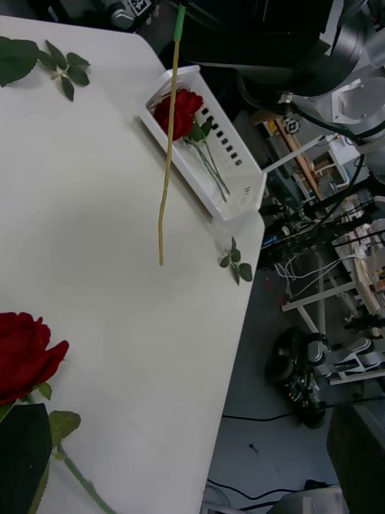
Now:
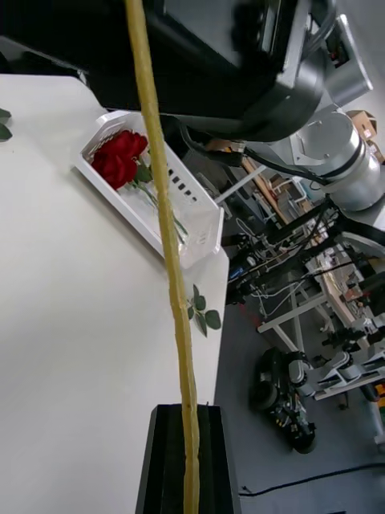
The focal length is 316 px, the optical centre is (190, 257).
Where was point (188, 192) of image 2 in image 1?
[235, 154]
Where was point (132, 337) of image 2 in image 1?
[177, 268]
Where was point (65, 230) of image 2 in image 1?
[128, 170]
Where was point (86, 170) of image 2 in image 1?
[148, 121]
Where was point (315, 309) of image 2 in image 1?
[342, 299]
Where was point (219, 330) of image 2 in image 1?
[250, 283]
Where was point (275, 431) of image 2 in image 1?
[286, 404]
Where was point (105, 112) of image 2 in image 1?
[164, 71]
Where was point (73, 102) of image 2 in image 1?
[138, 59]
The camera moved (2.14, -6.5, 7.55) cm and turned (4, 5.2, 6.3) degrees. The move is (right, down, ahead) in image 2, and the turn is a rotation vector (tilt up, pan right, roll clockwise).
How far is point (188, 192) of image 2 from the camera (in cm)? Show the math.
In image 1: (235, 154)
Lens distortion: small
With the camera's turn undone = (235, 154) rotated by (-4, -5.2, -6.3) degrees = (195, 176)
Parallax in y = 176 − 192 = -16 px
Pixels from centre = 176 − 257 = -81 px
Depth = (focal length × move down − pixels from centre × move ahead) ÷ parallax = (316 × (-6.5) − (-81) × 7.55) ÷ (-16) = (-2054 − (-611.55)) ÷ (-16) = -1442.45 ÷ (-16) = 90.2 cm
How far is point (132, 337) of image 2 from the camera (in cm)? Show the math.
In image 1: (177, 268)
Lens distortion: small
With the camera's turn undone = (177, 268) rotated by (-4, -5.2, -6.3) degrees = (151, 293)
Parallax in y = 293 − 337 = -44 px
Pixels from centre = 293 − 257 = 36 px
Depth = (focal length × move down − pixels from centre × move ahead) ÷ parallax = (316 × (-6.5) − 36 × 7.55) ÷ (-44) = (-2054 − 271.8) ÷ (-44) = -2325.8 ÷ (-44) = 52.9 cm
